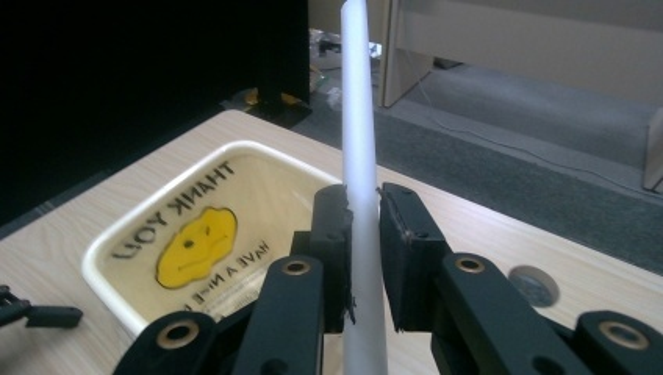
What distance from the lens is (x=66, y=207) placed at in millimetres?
460

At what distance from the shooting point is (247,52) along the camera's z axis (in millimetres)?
1621

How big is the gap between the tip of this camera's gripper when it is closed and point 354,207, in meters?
0.01

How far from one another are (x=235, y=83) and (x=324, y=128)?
0.49m

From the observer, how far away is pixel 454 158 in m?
1.52

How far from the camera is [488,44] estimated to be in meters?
1.39

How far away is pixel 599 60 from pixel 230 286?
58.59 inches

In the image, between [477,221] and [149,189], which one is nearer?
[477,221]

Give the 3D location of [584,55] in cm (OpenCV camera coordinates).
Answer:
(92.6, -48.3, 123.4)

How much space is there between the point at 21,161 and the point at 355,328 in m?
1.47

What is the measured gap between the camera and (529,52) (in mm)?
1327

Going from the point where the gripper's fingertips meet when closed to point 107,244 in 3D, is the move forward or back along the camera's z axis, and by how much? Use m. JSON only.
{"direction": "forward", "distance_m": 0.115}

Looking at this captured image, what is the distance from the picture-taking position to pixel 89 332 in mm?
333

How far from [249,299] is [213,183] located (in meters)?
0.13

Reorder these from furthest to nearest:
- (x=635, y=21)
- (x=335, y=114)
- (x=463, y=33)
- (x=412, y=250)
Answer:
(x=335, y=114) > (x=463, y=33) > (x=635, y=21) > (x=412, y=250)

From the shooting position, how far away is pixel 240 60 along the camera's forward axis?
1609mm

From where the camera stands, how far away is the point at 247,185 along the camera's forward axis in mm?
318

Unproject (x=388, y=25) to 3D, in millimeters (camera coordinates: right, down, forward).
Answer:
(264, -740, 1549)

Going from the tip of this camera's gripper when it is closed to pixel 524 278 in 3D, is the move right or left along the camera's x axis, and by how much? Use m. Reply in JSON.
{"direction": "right", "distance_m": 0.202}

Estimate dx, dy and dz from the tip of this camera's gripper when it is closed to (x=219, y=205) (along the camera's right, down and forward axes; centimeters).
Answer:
(-10.9, 1.0, 19.4)

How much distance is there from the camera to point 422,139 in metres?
1.62

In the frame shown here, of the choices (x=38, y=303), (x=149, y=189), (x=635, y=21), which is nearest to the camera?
(x=38, y=303)

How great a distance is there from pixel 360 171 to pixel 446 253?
42mm

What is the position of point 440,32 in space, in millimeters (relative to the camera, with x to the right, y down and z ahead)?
(475, -676, 1472)

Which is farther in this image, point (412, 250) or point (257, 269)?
point (257, 269)

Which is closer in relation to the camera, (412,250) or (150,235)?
(412,250)

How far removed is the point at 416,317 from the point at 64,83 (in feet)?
4.58
